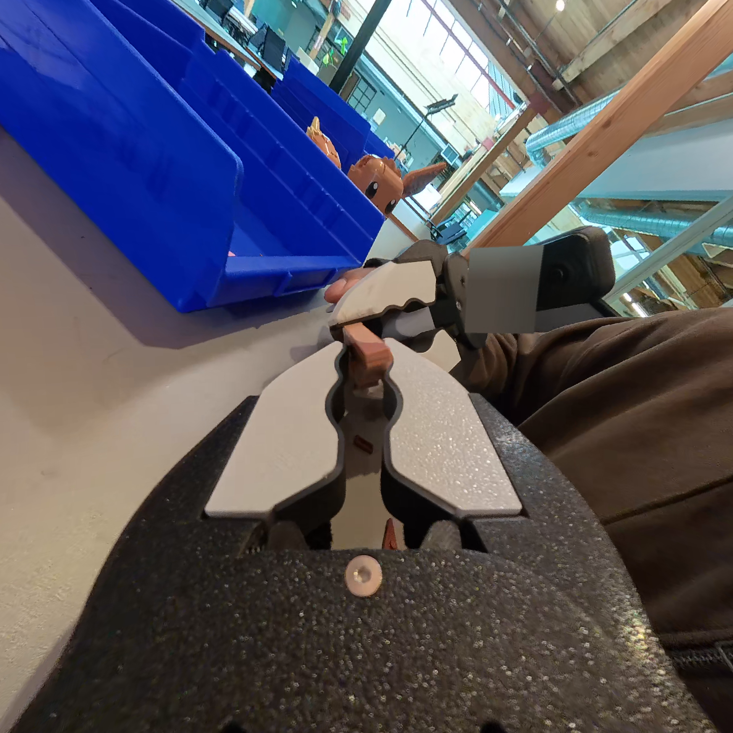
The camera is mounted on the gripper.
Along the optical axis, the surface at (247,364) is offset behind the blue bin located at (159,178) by 48mm.
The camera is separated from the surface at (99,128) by 161mm.
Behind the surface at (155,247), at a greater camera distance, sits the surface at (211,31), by 1695mm.
